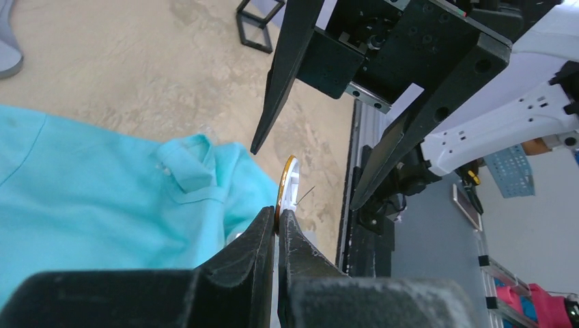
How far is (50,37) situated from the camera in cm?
33.8

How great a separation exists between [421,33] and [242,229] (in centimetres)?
28.1

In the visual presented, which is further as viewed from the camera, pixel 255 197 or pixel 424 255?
pixel 424 255

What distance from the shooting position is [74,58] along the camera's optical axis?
34.6 centimetres

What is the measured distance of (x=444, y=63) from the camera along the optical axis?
7.07 inches

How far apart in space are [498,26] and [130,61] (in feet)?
1.339

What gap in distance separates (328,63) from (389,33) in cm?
4.5

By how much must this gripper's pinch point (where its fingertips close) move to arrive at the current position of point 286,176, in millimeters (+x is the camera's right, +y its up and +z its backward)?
(4, 19, -1)

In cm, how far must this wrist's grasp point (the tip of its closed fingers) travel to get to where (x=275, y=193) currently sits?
31.0

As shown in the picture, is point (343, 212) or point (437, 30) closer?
point (437, 30)

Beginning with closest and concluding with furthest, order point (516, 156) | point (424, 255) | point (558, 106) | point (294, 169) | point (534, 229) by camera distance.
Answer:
point (294, 169) → point (558, 106) → point (424, 255) → point (516, 156) → point (534, 229)

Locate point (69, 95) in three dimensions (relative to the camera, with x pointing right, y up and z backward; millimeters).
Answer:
(-251, 79, -328)

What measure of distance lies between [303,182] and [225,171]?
16.7 cm

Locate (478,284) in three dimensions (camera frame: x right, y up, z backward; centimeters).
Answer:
(49.2, -31.7, -77.4)

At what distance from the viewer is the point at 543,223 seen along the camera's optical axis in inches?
88.78

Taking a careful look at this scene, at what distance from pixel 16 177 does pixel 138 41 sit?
0.776ft

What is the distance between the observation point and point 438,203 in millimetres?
800

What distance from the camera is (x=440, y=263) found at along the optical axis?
69.2 cm

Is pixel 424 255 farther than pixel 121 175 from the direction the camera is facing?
Yes

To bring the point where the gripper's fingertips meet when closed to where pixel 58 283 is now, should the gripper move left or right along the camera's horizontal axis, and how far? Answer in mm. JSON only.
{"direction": "left", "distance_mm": 19}

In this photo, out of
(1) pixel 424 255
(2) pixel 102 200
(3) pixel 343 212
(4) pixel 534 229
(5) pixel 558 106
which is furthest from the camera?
(4) pixel 534 229

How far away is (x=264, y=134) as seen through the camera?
0.195 m

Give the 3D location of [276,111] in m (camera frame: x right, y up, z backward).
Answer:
(-0.011, 0.035, -0.190)

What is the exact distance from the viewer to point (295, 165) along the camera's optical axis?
16.3cm

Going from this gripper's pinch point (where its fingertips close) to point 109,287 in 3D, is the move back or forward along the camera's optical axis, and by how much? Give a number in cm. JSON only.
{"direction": "back", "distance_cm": 11.6}

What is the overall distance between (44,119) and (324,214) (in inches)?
15.81

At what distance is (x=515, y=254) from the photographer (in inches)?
89.76
